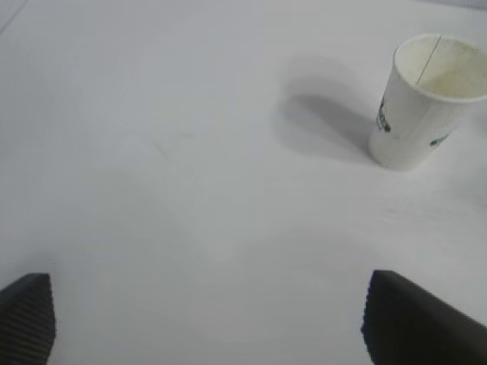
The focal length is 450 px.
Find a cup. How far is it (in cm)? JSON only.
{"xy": [437, 80], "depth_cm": 43.9}
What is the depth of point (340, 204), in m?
0.442
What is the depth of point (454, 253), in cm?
41.0
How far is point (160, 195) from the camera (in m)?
0.442
